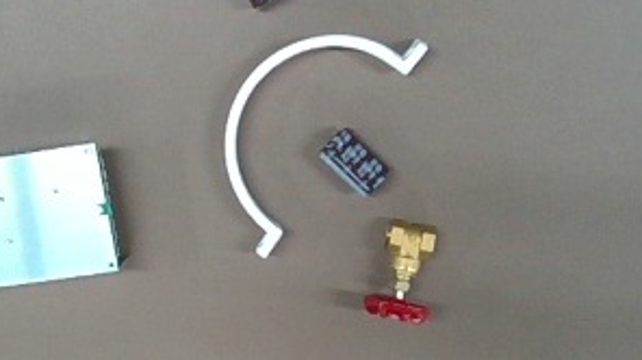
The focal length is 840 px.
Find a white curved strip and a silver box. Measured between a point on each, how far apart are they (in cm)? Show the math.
White curved strip: at (348, 42), depth: about 61.2 cm
Silver box: at (29, 215), depth: about 63.1 cm
Difference in the image plane: about 26.8 cm
Depth difference = 63.1 - 61.2 = 1.9 cm
Distance = sqrt(difference in the image plane^2 + depth difference^2) = sqrt(26.8^2 + 1.9^2) = 26.9 cm
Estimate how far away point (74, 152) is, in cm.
62.0
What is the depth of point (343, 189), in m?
0.651
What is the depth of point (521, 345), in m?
0.666
